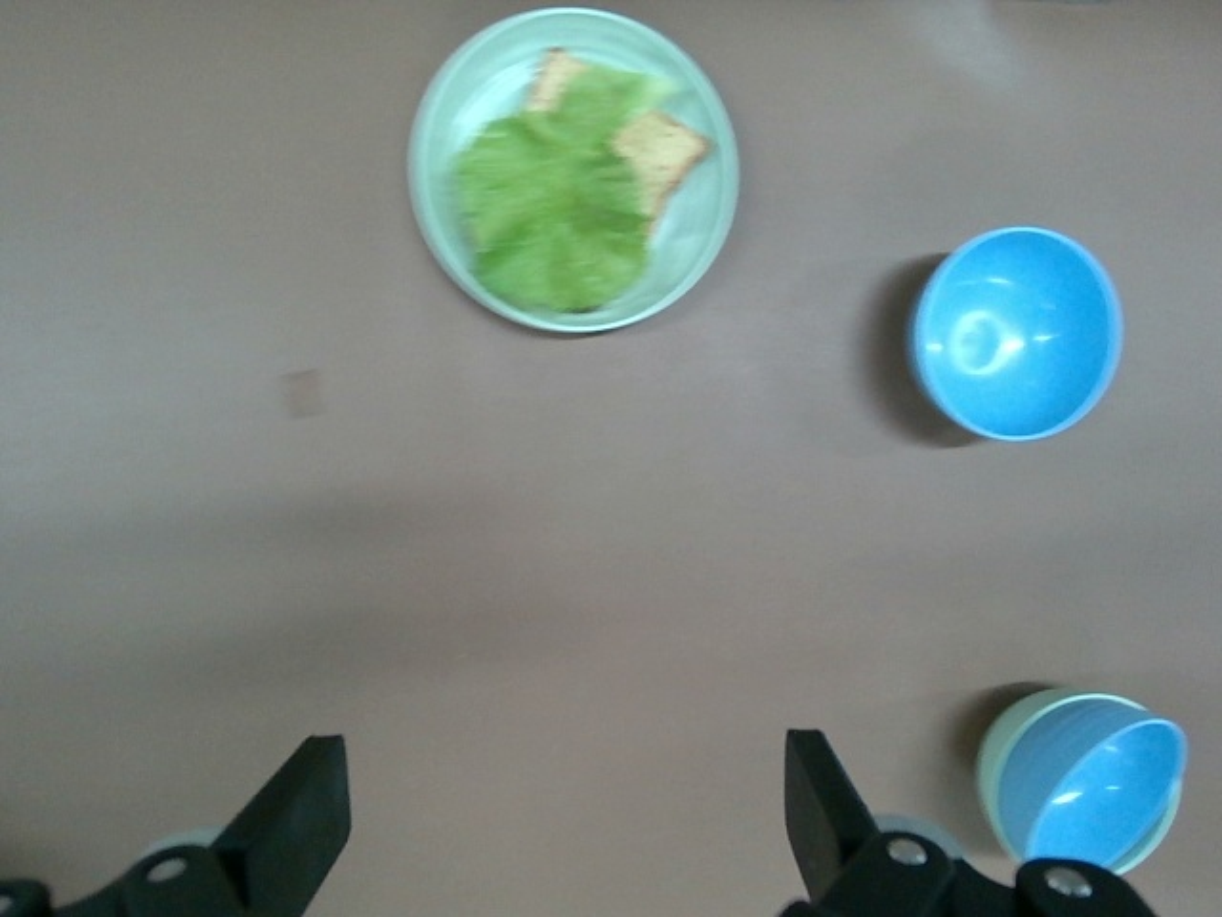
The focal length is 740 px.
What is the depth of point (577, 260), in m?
0.45
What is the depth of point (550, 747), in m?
0.51
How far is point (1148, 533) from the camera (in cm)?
53.7
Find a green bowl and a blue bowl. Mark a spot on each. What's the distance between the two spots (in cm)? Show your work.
Green bowl: at (482, 85), depth ≈ 45.7 cm
Blue bowl: at (1016, 339), depth ≈ 50.1 cm
Offset across the image ≈ 38.7 cm
Depth offset = 50.1 - 45.7 = 4.4 cm
Distance = √(offset across the image² + depth offset²) = √(38.7² + 4.4²) = 38.9 cm
